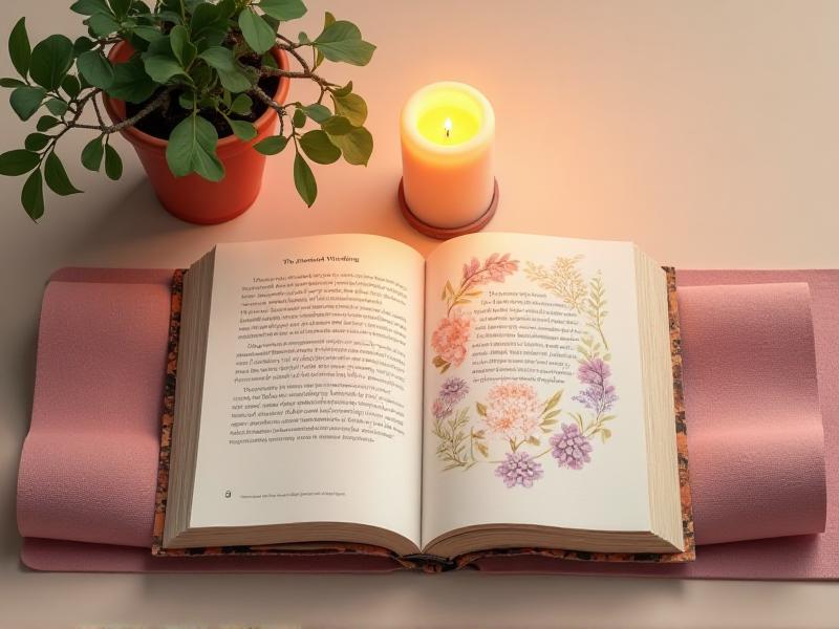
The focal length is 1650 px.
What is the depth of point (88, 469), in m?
1.13
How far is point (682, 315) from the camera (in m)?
1.17
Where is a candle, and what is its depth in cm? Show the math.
Location: (448, 157)
Endpoints: (446, 82), (451, 234)
Size in pixels = √((451 - 446)² + (234 - 82)²) = 152 px
Real size ≈ 10.8 cm
Distance = focal length × real size / size in pixels = 1650 × 10.8 / 152 = 117.2 cm
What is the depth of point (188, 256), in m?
1.22
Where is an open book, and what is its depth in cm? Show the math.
Location: (427, 396)
Endpoints: (175, 396), (670, 400)
Size in pixels = √((670 - 175)² + (400 - 396)²) = 495 px
Real size ≈ 33.5 cm
Distance = focal length × real size / size in pixels = 1650 × 33.5 / 495 = 111.7 cm
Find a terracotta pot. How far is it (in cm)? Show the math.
Location: (193, 187)
Endpoints: (105, 107), (260, 187)
Size in pixels = √((260 - 105)² + (187 - 107)²) = 174 px
Real size ≈ 12.5 cm
Distance = focal length × real size / size in pixels = 1650 × 12.5 / 174 = 118.5 cm
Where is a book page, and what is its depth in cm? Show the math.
Location: (314, 386)
Endpoints: (299, 520), (328, 237)
Size in pixels = √((328 - 299)² + (520 - 237)²) = 284 px
Real size ≈ 19.3 cm
Distance = focal length × real size / size in pixels = 1650 × 19.3 / 284 = 112.1 cm
